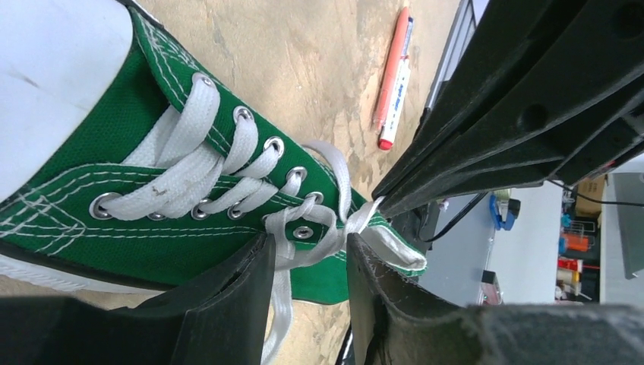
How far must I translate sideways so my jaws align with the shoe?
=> left by 1.6 inches
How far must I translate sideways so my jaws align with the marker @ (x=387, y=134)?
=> right by 2.6 inches
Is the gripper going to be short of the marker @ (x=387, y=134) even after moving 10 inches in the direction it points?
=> nope
